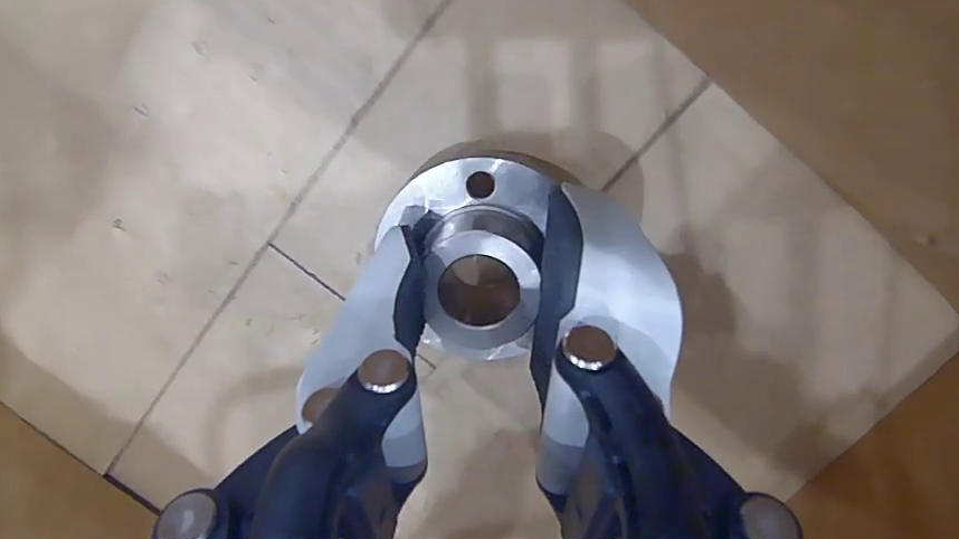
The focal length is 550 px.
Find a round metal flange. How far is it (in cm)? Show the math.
Position in the image: (477, 283)
Opposite edges: (438, 347), (486, 153)
Size in pixels = √((486 − 438)² + (347 − 153)²) = 200 px
True size ≈ 4.7 cm
Distance = focal length × true size / size in pixels = 550 × 4.7 / 200 = 12.9 cm
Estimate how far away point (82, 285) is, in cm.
16.1
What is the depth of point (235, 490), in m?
0.075
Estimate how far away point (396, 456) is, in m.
0.086
